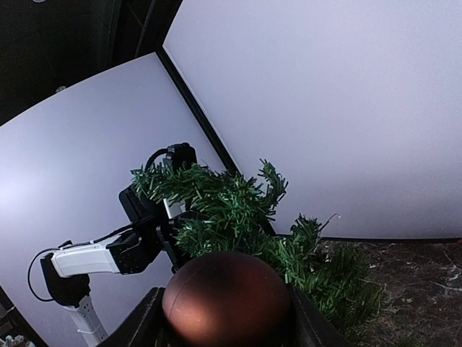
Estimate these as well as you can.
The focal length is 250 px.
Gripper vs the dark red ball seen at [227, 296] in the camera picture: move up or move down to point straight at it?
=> Up
